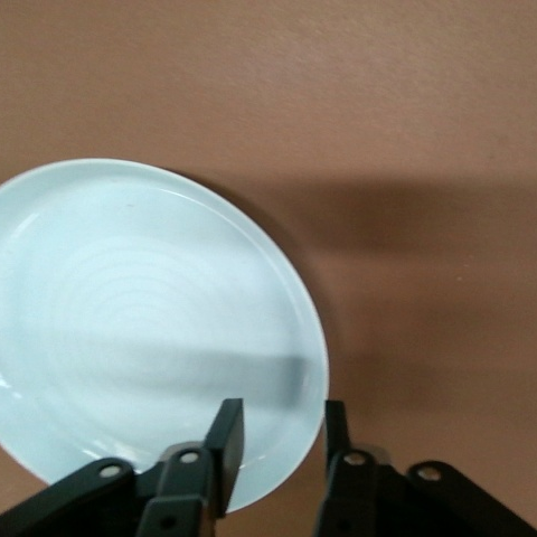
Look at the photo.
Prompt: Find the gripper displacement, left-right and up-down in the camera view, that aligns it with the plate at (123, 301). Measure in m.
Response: left: 0.080, then up: 0.039

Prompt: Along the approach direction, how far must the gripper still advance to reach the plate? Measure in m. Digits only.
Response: 0.050

